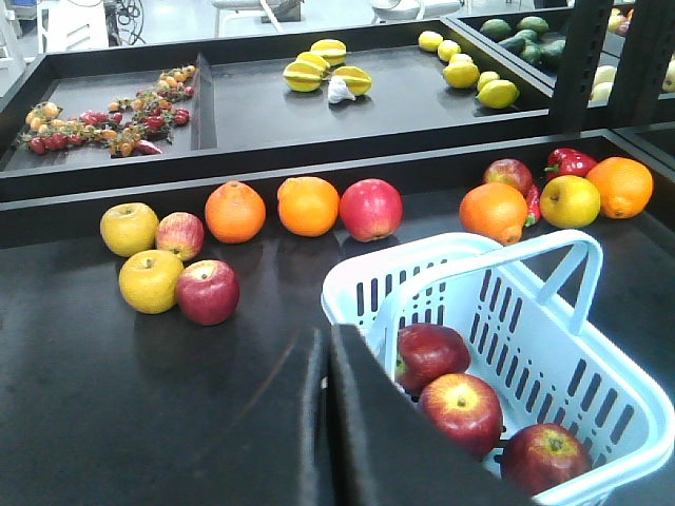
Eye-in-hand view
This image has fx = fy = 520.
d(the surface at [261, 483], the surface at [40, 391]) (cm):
62.5
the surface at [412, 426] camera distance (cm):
7.8
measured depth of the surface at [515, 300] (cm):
50.9
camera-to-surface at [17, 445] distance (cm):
52.9
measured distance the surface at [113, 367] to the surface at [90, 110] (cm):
84.9
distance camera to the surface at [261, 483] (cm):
6.3
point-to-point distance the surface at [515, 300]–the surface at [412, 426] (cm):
46.4
